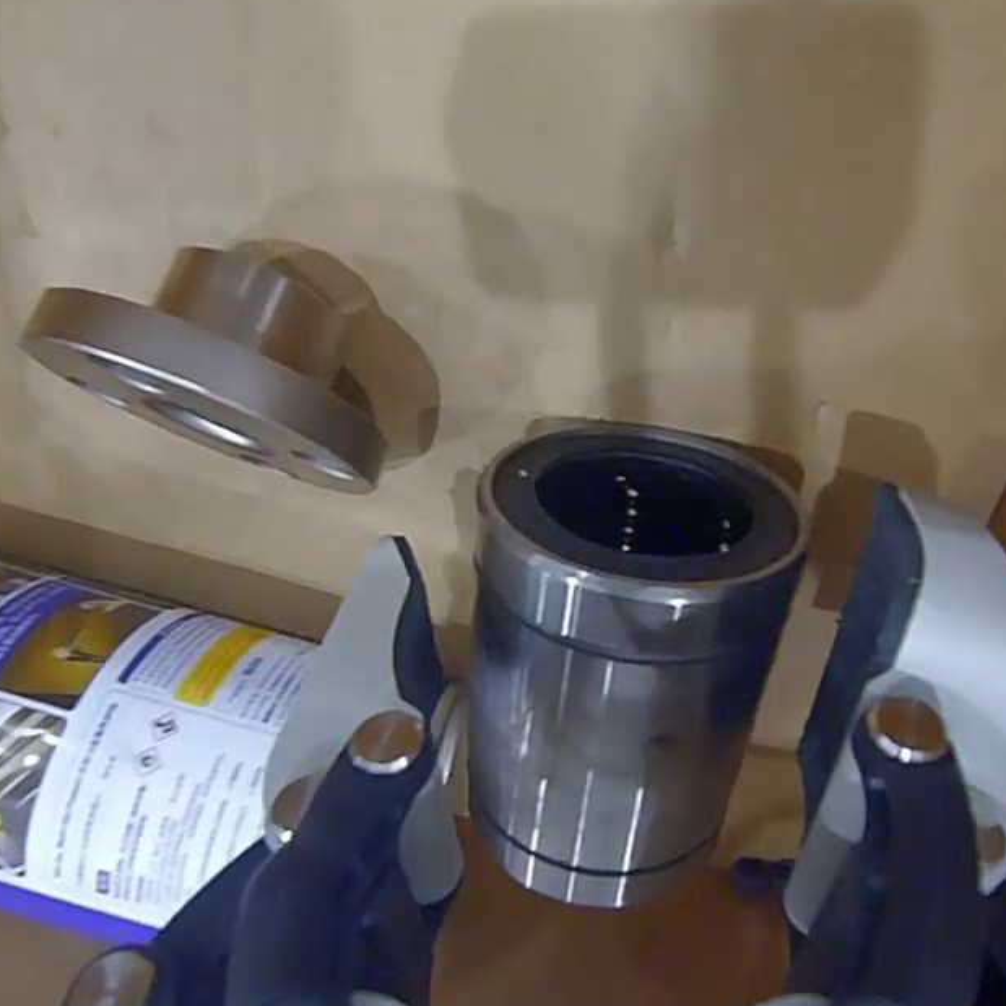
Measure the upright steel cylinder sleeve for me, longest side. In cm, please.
7.9 centimeters

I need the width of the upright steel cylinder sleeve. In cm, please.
4.4 centimeters

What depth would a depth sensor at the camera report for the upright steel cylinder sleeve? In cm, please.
10.6 centimeters

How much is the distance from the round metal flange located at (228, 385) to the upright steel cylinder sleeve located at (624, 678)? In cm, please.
6.9 centimeters

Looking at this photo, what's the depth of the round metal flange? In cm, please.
10.8 centimeters

